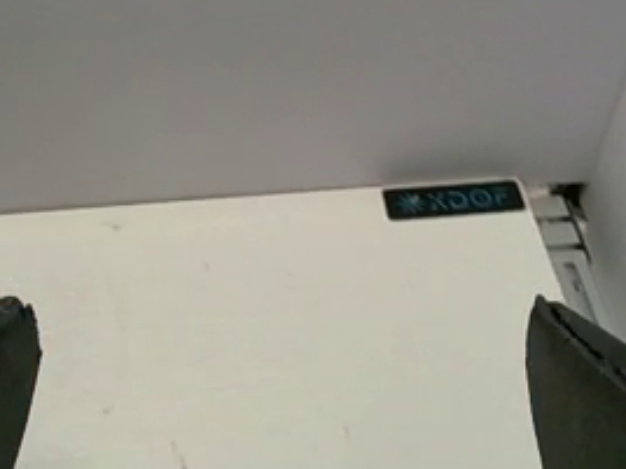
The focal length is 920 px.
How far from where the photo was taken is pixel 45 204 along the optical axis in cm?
70.2

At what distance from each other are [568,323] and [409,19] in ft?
1.678

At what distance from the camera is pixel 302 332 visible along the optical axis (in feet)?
2.110

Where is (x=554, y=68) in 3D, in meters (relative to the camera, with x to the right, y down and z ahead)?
(0.177, -0.121, 0.665)

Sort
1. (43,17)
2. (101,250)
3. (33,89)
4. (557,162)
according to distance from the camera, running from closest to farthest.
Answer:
(43,17), (33,89), (101,250), (557,162)

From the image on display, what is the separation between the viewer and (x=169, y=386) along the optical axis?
0.613 m

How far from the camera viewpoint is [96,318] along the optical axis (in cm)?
64.6

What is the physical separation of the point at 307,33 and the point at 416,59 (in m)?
0.083

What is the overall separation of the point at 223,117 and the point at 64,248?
15.6 centimetres

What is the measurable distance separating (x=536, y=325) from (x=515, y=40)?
52.6 cm

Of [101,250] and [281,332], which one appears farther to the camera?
[101,250]

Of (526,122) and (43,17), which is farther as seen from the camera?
(526,122)

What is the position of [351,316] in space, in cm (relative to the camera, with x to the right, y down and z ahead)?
(2.8, 5.8, 65.3)

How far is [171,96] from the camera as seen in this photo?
0.640m

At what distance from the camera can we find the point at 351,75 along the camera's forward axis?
64.8 cm

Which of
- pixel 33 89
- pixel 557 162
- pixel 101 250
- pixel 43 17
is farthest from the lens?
pixel 557 162

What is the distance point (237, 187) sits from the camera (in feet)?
2.348

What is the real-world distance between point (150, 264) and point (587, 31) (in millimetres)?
357

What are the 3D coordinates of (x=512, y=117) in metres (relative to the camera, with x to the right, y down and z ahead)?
(0.152, -0.089, 0.696)

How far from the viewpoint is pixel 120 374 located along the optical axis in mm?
617

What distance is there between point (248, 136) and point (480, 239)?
0.632ft

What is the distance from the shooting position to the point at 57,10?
57.8 centimetres
